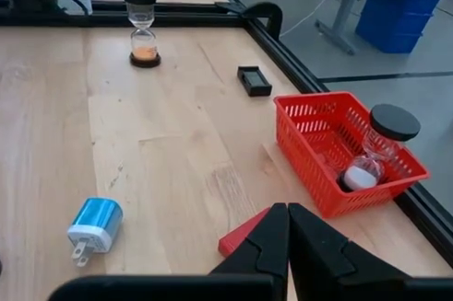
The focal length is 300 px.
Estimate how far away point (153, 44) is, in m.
0.452
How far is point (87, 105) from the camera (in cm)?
36.9
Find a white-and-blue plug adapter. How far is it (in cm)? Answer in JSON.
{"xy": [92, 225], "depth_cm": 22.7}
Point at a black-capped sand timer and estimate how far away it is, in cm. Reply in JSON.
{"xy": [377, 147], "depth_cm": 29.0}
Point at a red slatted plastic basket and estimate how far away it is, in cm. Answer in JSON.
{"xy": [324, 147], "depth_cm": 38.9}
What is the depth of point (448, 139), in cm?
204.2
